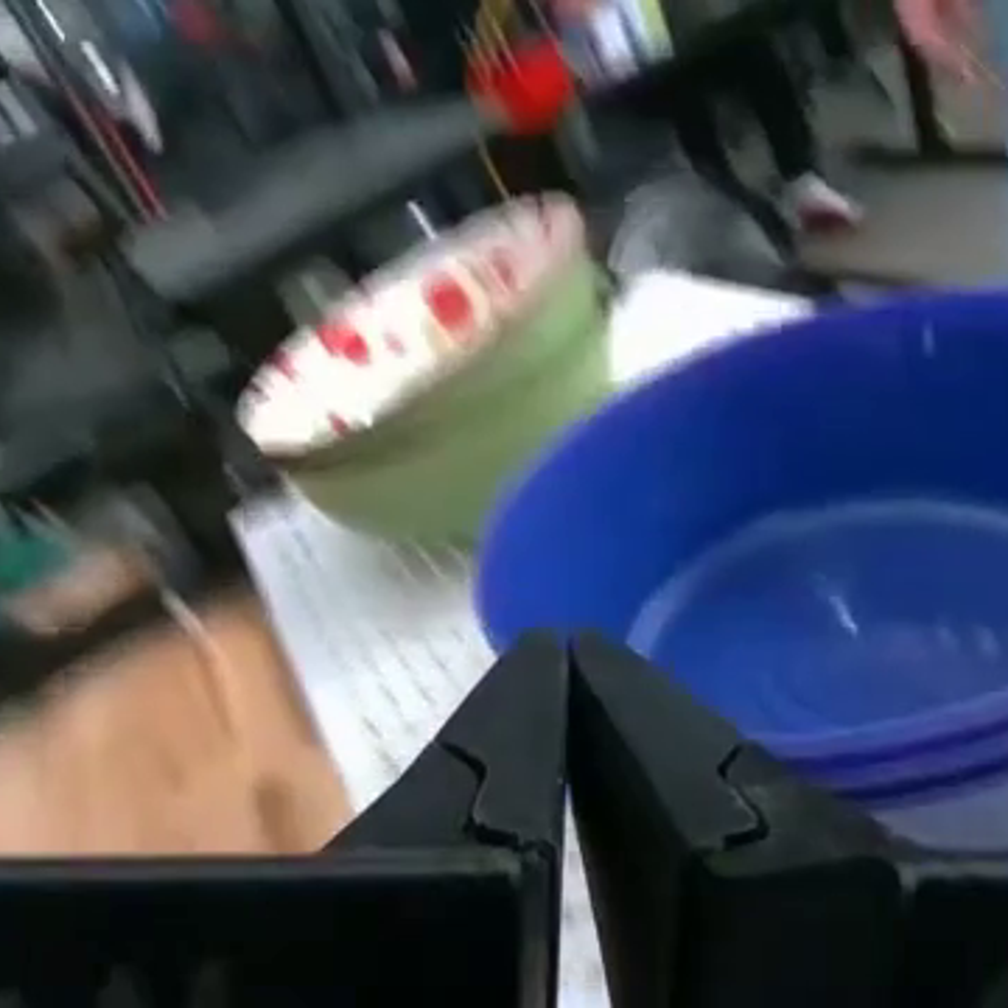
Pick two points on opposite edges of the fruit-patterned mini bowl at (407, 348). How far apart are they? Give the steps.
Actual size ≈ 11.8 cm
Edges: (245, 433), (584, 247)
Apparent size = √((584 - 245)² + (433 - 247)²) = 387 px
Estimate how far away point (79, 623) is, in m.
0.660
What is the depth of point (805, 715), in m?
0.169
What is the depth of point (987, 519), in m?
0.176
